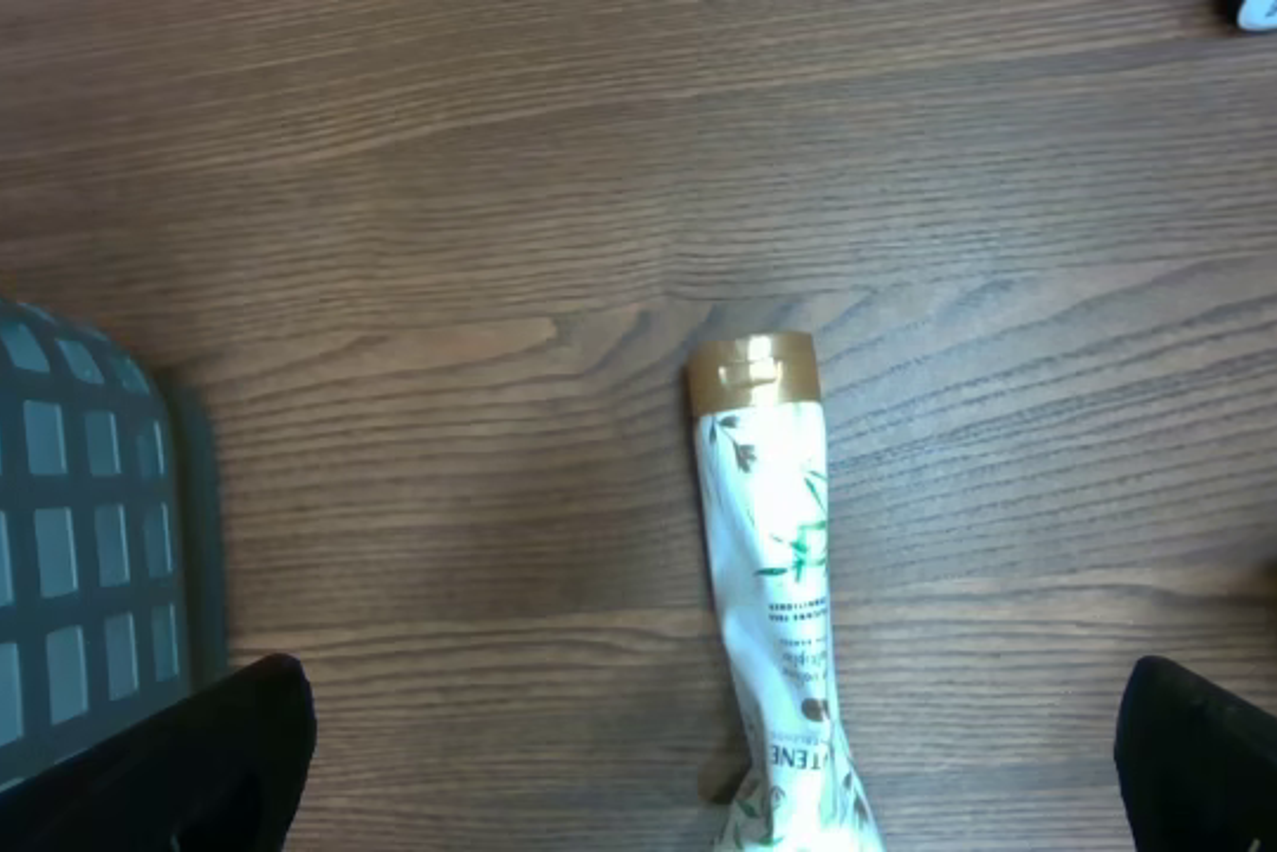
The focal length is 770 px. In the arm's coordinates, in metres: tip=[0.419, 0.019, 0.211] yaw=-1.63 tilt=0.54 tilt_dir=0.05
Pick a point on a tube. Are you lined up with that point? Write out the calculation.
Tube: at (800, 808)
Going straight down, the gripper lands at: (730, 567)
Offset right in the picture ≈ 0.024 m
Offset up in the picture ≈ -0.077 m
Picture right, in the arm's axes = (cos(yaw), sin(yaw)) = (cos(-1.63), sin(-1.63)) = (-0.059, -0.998)
Picture up, in the arm's axes = (-sin(yaw), cos(yaw)) = (0.998, -0.059)
Move = offset right · picture right + offset up · picture up = 0.024 · (-0.059, -0.998) + (-0.077) · (0.998, -0.059) = (-0.078, -0.019) m
Goal = tip + move = (0.419, 0.019) + (-0.078, -0.019) = (0.341, 0.000) m
Distance to move = √((-0.078)² + (-0.019)²) = 0.080 m
Lined up (within 0.02 m)? 0.080 ≥ 0.02, so no
